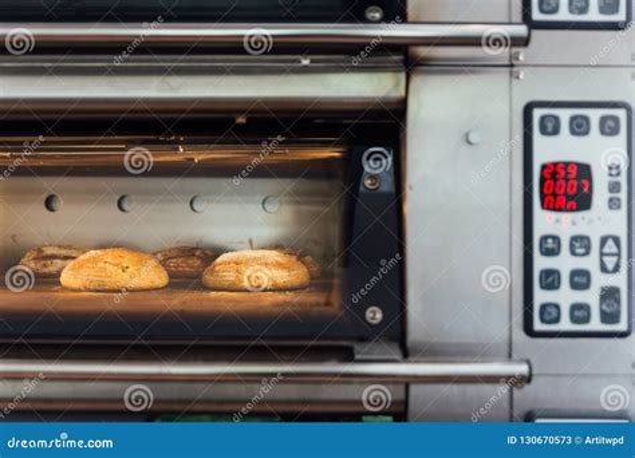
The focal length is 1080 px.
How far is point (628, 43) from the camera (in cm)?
160.9
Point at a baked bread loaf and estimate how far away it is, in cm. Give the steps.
Position in the image: (114, 271)
Edge pixels: (62, 272), (166, 272)
Apparent size = 166 − 62 = 104 px
Actual size ≈ 16.7 cm
Distance from the camera = focal length × actual size ÷ apparent size = 1080 × 16.7 ÷ 104 = 173.4 cm
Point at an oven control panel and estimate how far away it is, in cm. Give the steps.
Position in the image: (578, 220)
Edge pixels: (578, 105), (578, 335)
Apparent size = 335 − 105 = 230 px
Actual size ≈ 33.9 cm
Distance from the camera = focal length × actual size ÷ apparent size = 1080 × 33.9 ÷ 230 = 159.2 cm
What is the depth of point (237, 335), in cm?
159.9
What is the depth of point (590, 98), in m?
1.606
